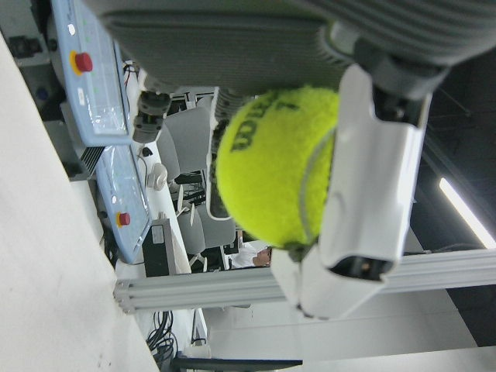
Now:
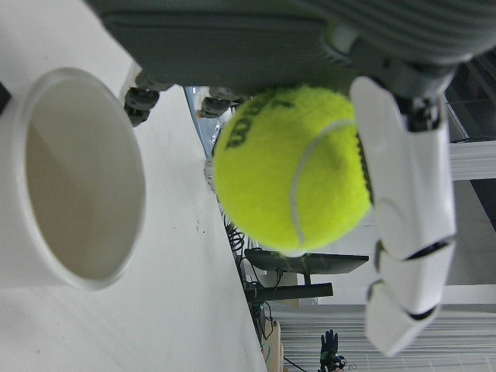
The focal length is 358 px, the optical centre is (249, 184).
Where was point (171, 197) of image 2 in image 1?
[57, 348]
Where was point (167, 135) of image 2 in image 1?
[57, 278]
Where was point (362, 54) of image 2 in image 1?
on the gripper
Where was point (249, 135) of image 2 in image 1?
moved
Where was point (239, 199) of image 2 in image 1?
moved
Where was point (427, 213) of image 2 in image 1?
moved
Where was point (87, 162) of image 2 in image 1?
out of view
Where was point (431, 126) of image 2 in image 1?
on the gripper
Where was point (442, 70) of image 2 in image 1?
on the gripper
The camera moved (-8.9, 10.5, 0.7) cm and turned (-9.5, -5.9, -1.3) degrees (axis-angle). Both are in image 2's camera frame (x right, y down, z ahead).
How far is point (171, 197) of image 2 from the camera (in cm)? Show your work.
Match in image 1: (57, 348)
Lens distortion: small
Without the rotation = (57, 348) rotated by (9.5, 5.9, 1.3) degrees = (109, 271)
Disparity in y = 271 - 197 = 74 px
Pixels from centre = 271 - 184 = 87 px
Depth = (focal length · move down - pixels from centre · move ahead) / disparity = (358 · 10.5 - 87 · 0.7) / 74 = (3759 - 60.9) / 74 = 3698.1 / 74 = 50.0 cm
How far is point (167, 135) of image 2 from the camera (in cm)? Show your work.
Match in image 1: (57, 278)
Lens distortion: small
Without the rotation = (57, 278) rotated by (9.5, 5.9, 1.3) degrees = (105, 210)
Disparity in y = 210 - 135 = 75 px
Pixels from centre = 210 - 184 = 26 px
Depth = (focal length · move down - pixels from centre · move ahead) / disparity = (358 · 10.5 - 26 · 0.7) / 75 = (3759 - 18.2) / 75 = 3740.8 / 75 = 49.9 cm
